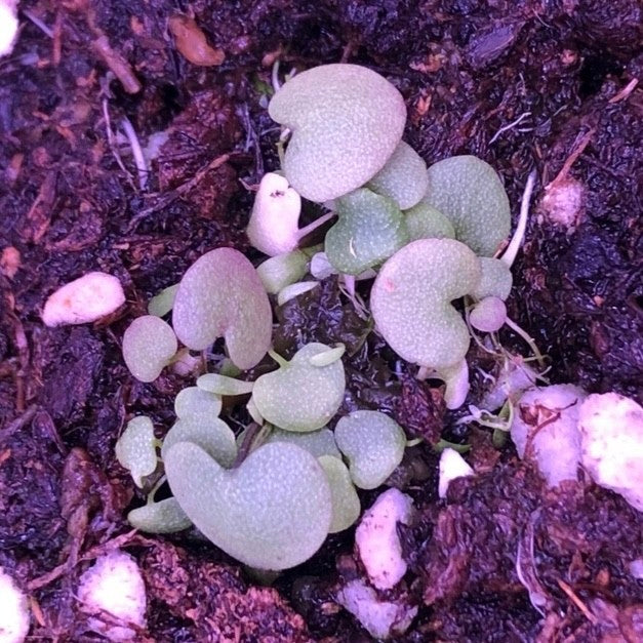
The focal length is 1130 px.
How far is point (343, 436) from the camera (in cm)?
6.9
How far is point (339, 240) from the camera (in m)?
0.07
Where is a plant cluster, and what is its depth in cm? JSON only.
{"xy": [306, 393], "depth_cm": 6.8}
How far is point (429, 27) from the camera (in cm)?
7.1
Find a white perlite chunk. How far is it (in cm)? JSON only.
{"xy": [384, 538], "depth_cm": 6.7}
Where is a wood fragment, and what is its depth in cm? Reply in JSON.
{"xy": [577, 602], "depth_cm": 6.3}
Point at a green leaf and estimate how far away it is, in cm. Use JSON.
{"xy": [255, 501], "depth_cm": 6.5}
